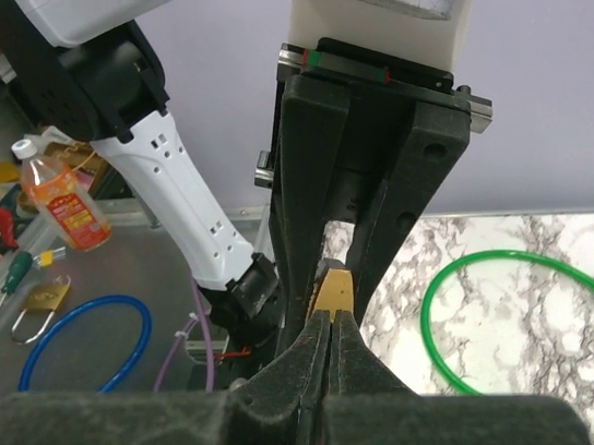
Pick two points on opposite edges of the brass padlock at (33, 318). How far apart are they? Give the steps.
Actual span ≈ 12.0 cm
Edge pixels: (19, 343), (56, 279)
Span in the image = sqrt((56 - 19)^2 + (343 - 279)^2) = 74 px
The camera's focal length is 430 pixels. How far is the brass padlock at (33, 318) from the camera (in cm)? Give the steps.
Distance from the camera = focal length * actual span / span in the image = 430 * 12.0 / 74 = 69.7 cm
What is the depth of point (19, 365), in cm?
62.8
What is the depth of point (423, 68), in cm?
14.9
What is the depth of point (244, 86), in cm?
64.5
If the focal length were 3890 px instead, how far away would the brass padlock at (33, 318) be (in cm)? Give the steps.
Distance from the camera = focal length * actual span / span in the image = 3890 * 12.0 / 74 = 630.8 cm
